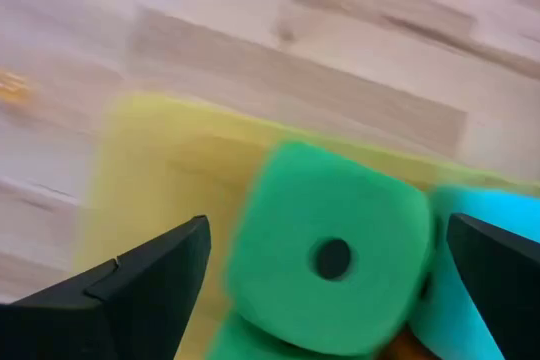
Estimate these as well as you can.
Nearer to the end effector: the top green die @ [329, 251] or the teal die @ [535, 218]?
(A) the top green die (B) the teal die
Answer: A
